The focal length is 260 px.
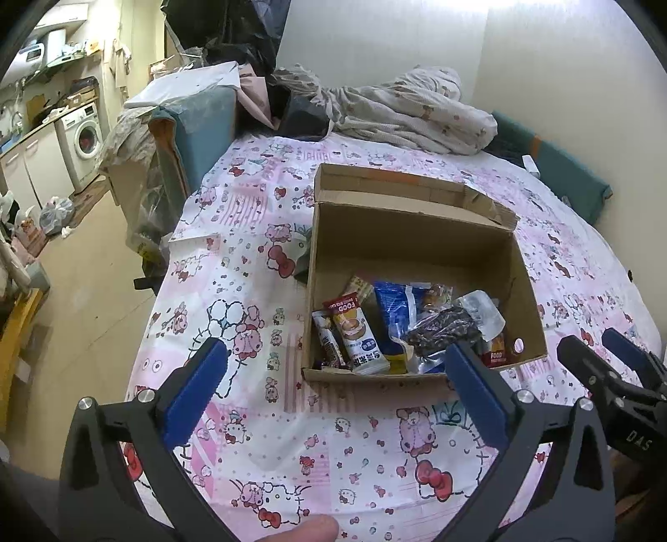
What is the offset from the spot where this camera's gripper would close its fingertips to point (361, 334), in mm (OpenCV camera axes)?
(30, 40, 152)

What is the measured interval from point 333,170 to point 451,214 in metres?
0.224

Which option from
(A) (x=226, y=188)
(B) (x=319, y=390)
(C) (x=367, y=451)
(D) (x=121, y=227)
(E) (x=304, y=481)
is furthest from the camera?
(D) (x=121, y=227)

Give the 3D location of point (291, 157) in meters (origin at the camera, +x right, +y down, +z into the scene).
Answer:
(-0.125, -0.311, 0.677)

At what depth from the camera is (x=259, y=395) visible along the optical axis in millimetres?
248

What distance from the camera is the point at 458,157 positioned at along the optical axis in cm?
93.1

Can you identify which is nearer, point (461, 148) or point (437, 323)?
point (437, 323)

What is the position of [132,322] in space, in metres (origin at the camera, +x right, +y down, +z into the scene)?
(-0.787, 0.212, 0.753)

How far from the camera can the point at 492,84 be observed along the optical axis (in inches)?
47.00

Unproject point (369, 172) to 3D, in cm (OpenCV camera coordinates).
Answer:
(6.3, -17.1, 44.0)

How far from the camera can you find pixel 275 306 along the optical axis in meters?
0.341

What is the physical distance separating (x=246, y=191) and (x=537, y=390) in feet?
2.124

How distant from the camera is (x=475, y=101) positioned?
54.50 inches

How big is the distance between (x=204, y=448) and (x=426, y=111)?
1.160 metres

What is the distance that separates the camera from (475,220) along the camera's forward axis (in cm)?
31.1

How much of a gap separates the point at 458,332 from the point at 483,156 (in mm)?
1133

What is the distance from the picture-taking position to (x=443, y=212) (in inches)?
12.63

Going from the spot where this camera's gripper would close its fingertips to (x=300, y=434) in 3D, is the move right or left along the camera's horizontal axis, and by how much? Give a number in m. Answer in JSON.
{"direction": "left", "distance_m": 0.036}

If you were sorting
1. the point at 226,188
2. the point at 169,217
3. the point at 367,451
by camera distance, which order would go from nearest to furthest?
the point at 367,451 < the point at 226,188 < the point at 169,217

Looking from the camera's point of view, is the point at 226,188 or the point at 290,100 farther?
the point at 290,100

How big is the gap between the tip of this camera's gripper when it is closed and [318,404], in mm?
170

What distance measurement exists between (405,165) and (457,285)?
0.499 m

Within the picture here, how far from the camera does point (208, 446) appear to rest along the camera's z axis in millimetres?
195

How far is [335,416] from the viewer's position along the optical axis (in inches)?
9.66

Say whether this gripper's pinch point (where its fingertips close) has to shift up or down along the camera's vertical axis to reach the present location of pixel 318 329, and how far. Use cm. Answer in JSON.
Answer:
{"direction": "down", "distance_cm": 3.8}

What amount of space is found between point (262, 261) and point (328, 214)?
5.80 inches
